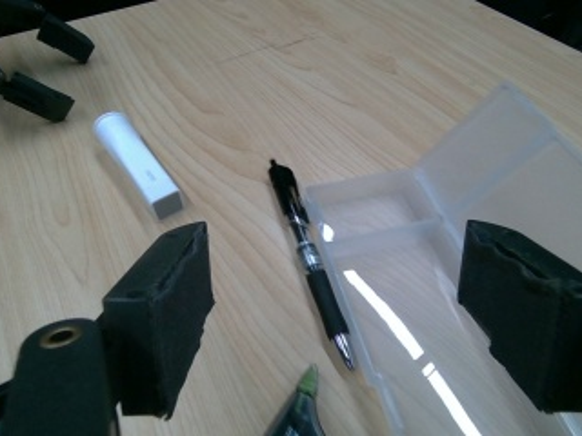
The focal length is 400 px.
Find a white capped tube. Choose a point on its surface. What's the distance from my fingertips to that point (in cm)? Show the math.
Where the fingertips would meet: at (332, 241), depth ≈ 11.2 cm
White capped tube: at (135, 164), depth ≈ 24.8 cm
Forward = object depth − fingertip depth = 24.8 − 11.2 = 13.6 cm
Right of the fingertips ≈ -11.3 cm
Down from the fingertips ≈ -4.0 cm
Distance = √(forward² + right² + down²) = √(13.6² + (-11.3)² + (-4.0)²) = 18.1 cm
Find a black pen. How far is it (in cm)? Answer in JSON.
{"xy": [311, 255], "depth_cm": 22.4}
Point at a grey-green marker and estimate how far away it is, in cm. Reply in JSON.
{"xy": [299, 409], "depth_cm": 17.0}
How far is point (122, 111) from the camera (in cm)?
31.5
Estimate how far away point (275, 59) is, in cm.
36.8
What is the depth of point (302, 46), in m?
0.38
